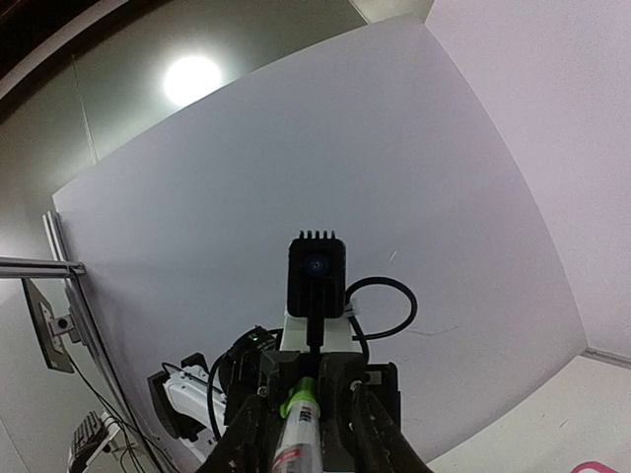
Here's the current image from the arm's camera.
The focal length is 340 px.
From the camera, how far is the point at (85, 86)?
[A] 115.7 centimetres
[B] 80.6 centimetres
A
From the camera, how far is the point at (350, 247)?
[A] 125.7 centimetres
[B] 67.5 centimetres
B
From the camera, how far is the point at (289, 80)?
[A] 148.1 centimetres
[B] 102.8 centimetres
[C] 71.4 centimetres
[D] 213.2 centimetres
C
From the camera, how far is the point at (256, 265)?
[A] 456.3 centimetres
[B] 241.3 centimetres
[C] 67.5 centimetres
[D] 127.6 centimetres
C
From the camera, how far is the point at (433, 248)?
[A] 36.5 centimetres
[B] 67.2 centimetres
B
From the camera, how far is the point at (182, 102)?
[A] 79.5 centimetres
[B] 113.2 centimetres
B
